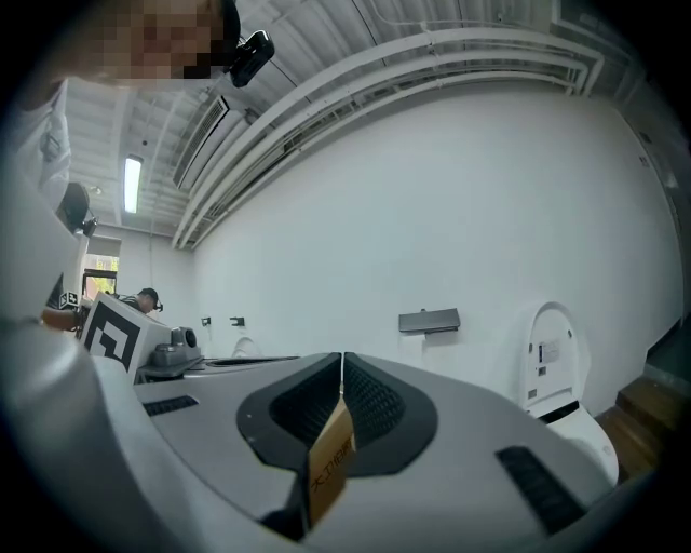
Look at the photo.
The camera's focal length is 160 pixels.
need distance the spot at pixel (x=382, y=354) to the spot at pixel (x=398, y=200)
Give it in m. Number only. 0.891
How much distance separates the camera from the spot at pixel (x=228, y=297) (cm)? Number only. 175.5
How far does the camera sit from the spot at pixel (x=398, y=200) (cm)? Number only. 87.8
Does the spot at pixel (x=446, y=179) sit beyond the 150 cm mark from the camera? no
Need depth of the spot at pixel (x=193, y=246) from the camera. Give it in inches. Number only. 104.2
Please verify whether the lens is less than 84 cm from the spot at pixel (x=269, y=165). no
